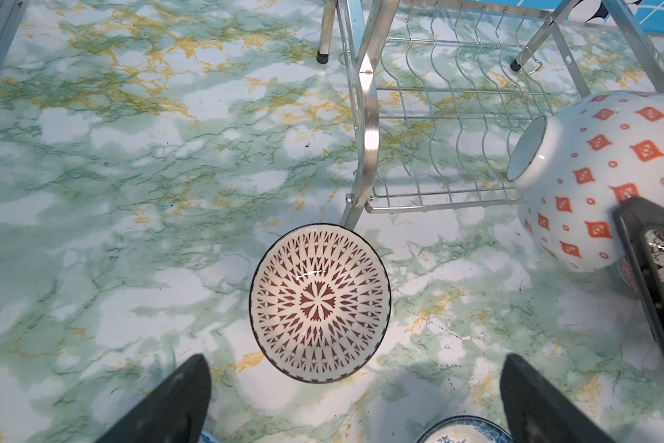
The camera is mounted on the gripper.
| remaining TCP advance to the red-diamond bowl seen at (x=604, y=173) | 9 cm |
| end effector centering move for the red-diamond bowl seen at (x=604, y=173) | Right by 14 cm / up by 2 cm |
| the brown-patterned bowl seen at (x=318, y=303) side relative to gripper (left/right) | Left |
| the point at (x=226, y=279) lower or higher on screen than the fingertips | Higher |
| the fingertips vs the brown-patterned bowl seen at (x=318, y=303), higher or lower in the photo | Lower |
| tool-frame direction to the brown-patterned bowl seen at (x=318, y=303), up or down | Down |
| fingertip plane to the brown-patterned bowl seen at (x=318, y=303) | 16 cm |
